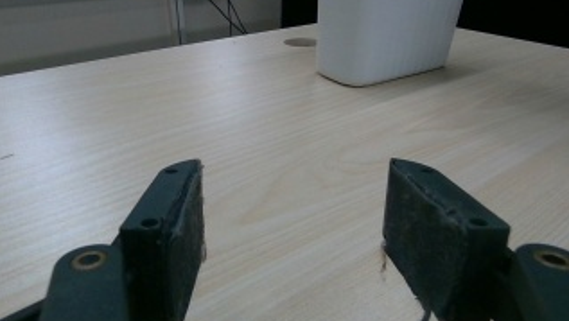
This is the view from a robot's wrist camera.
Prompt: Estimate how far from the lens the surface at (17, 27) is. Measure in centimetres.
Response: Roughly 132.0 centimetres from the viewpoint.

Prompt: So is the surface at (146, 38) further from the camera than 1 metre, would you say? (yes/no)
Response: Yes

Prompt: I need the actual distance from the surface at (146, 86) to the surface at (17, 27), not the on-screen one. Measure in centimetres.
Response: That's roughly 132.0 centimetres.

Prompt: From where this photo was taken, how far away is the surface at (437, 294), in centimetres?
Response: Roughly 8.0 centimetres.

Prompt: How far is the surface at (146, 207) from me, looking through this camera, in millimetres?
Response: I'd estimate 78 millimetres.

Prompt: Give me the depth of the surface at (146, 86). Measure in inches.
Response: The camera is 14.3 inches from the surface at (146, 86).

